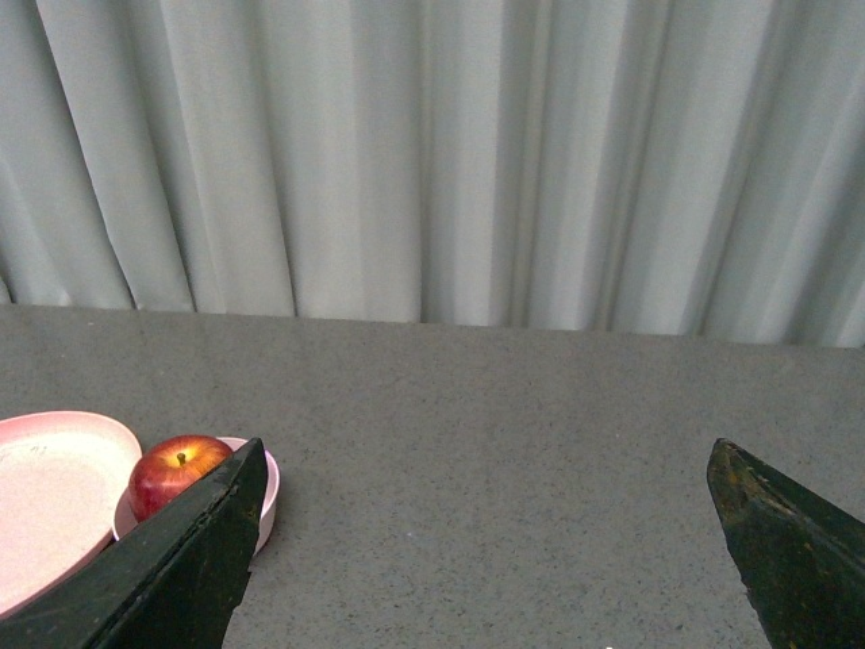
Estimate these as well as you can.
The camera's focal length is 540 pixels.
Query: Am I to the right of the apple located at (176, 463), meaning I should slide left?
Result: yes
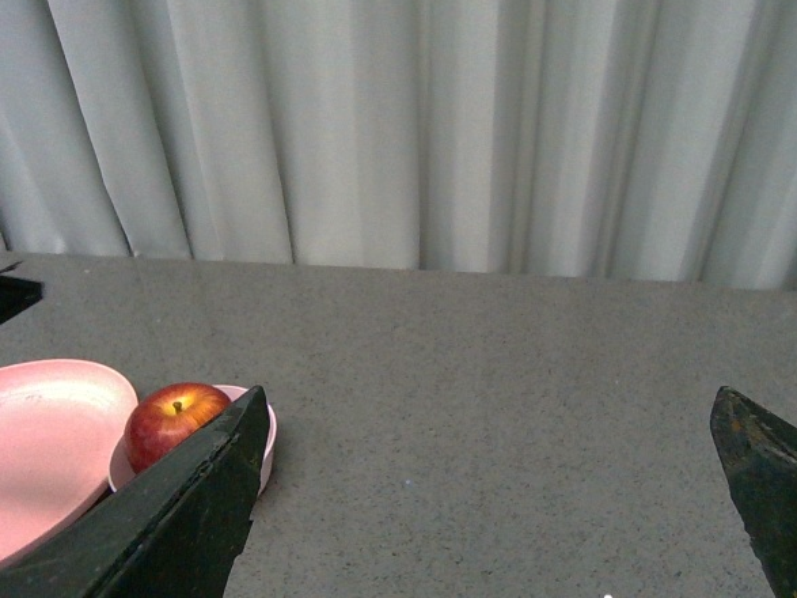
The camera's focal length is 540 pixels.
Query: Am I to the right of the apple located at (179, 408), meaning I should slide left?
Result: yes
